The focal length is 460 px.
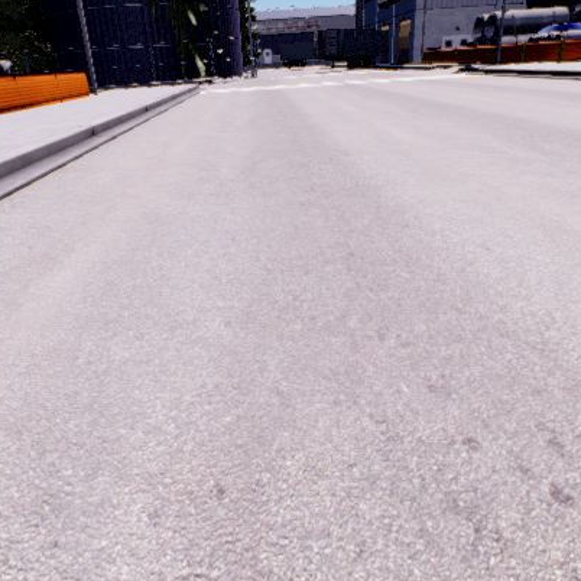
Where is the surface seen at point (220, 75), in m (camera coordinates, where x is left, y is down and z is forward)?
(6.56, -19.99, 40.95)

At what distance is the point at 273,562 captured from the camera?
1.33m

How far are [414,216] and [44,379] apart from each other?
3.01 m

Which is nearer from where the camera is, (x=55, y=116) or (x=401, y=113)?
(x=401, y=113)

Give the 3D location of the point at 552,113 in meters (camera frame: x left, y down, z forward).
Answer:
(-5.14, -3.53, 9.19)

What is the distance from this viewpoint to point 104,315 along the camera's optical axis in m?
2.56

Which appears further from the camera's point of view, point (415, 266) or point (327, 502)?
point (415, 266)

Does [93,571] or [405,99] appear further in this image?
[405,99]

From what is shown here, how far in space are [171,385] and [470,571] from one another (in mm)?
1248

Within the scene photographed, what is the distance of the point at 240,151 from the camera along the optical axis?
7.04 metres

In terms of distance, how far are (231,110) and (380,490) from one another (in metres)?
13.3

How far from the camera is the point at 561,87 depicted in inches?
570

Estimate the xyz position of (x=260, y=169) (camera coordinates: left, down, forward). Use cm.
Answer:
(39, -155, 576)

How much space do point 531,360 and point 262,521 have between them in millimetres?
1364

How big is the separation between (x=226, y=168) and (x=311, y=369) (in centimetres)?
442

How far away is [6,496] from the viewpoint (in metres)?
1.52

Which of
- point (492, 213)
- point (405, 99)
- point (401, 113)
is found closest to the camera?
point (492, 213)

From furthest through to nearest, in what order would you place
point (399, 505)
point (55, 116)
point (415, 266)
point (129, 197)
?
1. point (55, 116)
2. point (129, 197)
3. point (415, 266)
4. point (399, 505)

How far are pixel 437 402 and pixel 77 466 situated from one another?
1.35m

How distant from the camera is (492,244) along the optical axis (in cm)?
329

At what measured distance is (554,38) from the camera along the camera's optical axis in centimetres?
3075

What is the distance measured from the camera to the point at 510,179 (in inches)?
190

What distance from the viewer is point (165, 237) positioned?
144 inches
